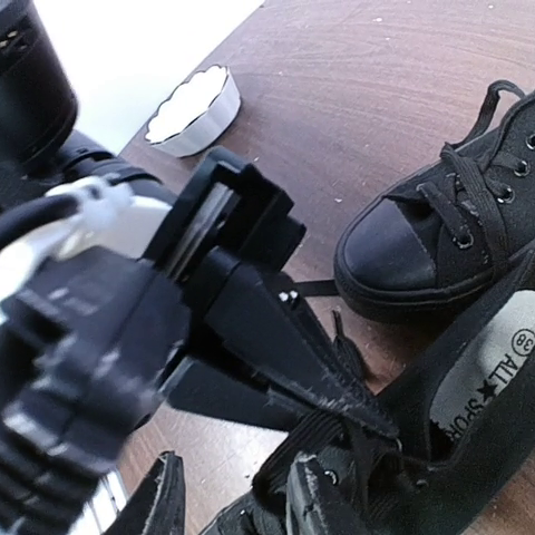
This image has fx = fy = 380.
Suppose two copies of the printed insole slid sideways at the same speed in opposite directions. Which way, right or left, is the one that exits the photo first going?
right
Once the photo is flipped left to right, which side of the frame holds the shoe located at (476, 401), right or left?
left
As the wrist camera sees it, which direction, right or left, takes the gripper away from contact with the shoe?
left
